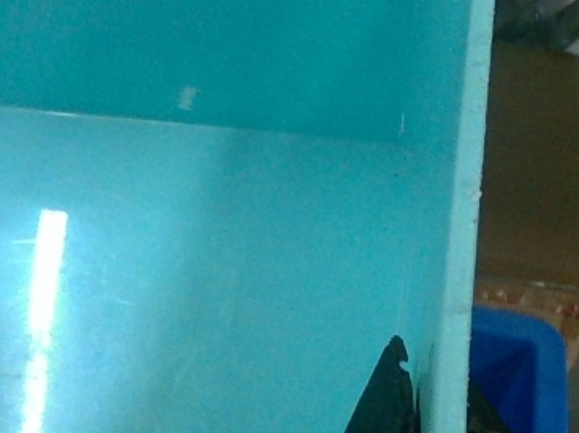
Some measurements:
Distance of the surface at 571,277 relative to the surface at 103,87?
50.7 cm

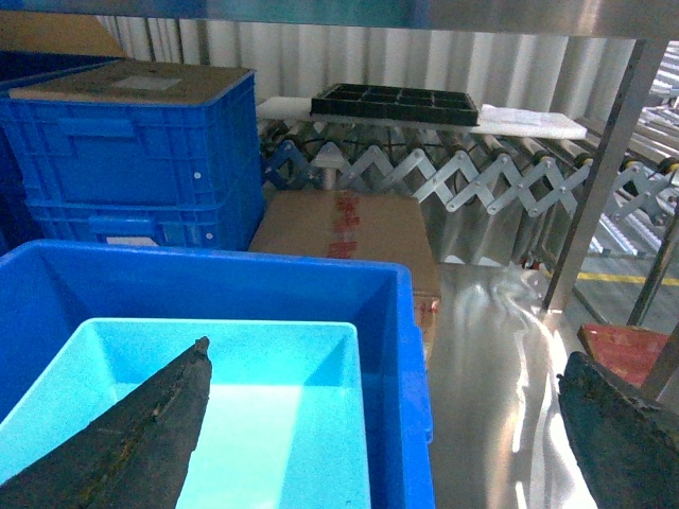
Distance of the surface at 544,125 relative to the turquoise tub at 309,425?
107.7 cm

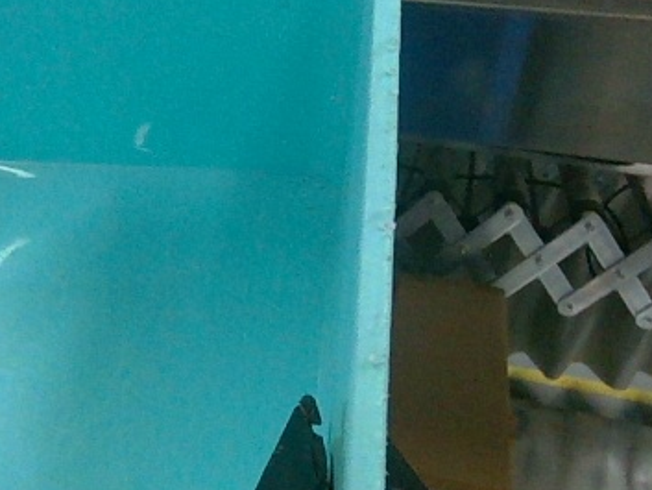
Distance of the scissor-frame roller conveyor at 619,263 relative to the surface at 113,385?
102.9 cm

